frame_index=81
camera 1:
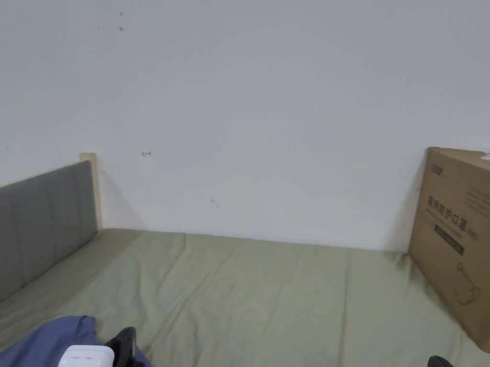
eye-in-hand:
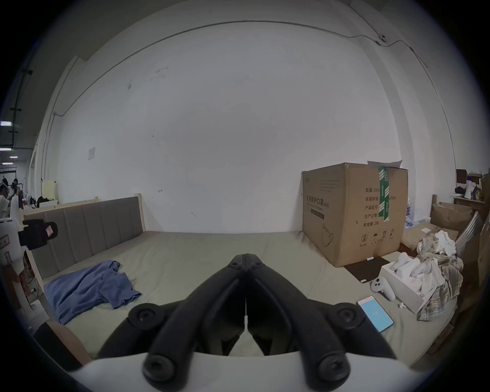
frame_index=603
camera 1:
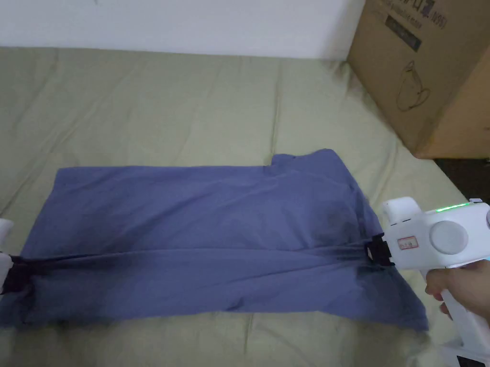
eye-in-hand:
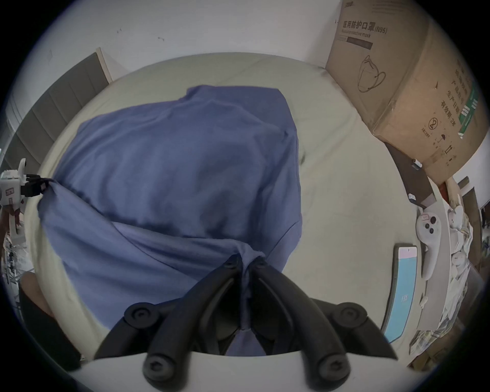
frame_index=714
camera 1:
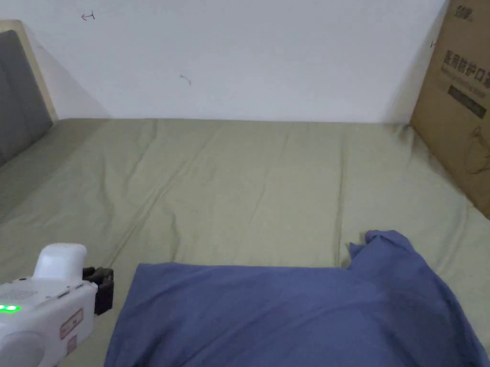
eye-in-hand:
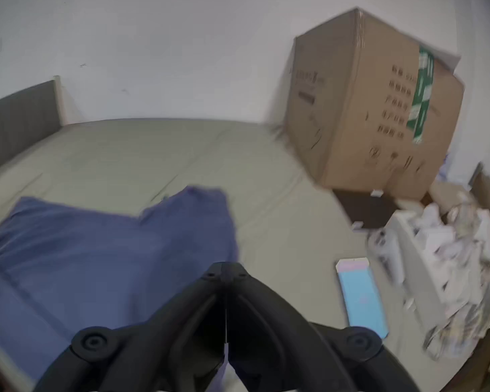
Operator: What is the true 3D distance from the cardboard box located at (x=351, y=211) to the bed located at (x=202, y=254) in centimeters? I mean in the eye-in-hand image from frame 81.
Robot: Approximately 83.6 centimetres.
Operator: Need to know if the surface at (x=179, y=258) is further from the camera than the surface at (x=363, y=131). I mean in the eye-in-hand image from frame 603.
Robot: No.
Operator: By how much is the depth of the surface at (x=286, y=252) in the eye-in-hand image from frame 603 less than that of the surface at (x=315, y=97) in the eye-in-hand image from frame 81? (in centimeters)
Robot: 92.8 centimetres.
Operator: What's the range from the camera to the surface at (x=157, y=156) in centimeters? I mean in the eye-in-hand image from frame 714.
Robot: Approximately 59.4 centimetres.
